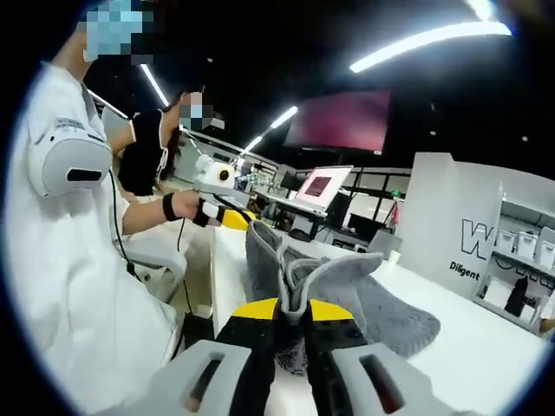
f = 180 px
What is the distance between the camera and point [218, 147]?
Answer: About 6.07 m
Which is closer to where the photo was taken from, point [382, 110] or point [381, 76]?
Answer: Point [382, 110]
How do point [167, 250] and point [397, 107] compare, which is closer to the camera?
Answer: Point [167, 250]
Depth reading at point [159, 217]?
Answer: About 0.33 m
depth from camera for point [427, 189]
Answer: About 2.26 m
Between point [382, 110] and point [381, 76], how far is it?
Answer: About 1.75 m
